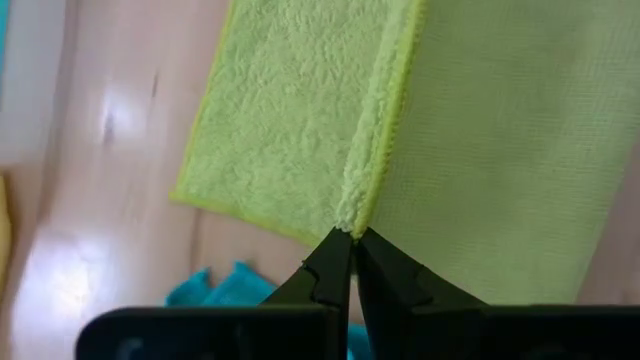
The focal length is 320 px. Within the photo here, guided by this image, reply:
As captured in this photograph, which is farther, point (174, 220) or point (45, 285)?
point (45, 285)

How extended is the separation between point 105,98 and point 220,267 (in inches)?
4.76

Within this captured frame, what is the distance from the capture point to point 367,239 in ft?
0.302

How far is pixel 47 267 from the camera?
201 millimetres

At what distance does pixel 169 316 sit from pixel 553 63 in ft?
0.498

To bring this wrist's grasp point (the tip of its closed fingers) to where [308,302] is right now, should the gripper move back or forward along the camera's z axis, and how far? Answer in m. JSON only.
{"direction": "back", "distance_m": 0.051}

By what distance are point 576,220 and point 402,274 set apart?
0.097 meters

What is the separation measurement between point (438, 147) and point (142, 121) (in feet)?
0.517

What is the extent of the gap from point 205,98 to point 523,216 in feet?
0.518

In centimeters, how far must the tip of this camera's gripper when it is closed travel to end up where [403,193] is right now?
3.8

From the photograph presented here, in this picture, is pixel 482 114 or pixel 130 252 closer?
pixel 482 114

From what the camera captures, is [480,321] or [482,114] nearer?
[480,321]

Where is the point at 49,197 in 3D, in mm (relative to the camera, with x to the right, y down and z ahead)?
(-171, 9, 200)

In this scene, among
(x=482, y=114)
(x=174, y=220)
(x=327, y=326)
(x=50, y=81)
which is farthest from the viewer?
(x=50, y=81)

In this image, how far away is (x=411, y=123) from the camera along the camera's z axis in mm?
134

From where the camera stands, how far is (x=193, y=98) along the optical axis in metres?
0.172

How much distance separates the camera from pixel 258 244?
162 mm

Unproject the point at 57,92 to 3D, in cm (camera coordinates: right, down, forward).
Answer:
(-16.4, -5.6, 19.8)

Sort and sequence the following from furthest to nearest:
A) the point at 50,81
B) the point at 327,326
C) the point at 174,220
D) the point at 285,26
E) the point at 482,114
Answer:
the point at 50,81, the point at 174,220, the point at 285,26, the point at 482,114, the point at 327,326

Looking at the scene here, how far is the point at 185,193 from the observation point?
0.173 meters

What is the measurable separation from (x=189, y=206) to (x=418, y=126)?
123mm

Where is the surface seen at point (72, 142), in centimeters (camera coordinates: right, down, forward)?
(-15.2, -2.5, 19.5)

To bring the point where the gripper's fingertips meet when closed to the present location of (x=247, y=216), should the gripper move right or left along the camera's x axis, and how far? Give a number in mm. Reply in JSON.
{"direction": "left", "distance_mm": 48}

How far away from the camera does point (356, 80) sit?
14.4 cm

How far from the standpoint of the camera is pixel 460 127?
13.0 centimetres

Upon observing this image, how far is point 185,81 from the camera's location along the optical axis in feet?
0.568

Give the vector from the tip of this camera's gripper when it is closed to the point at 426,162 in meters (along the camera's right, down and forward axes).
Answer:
(0.032, -0.028, 0.023)
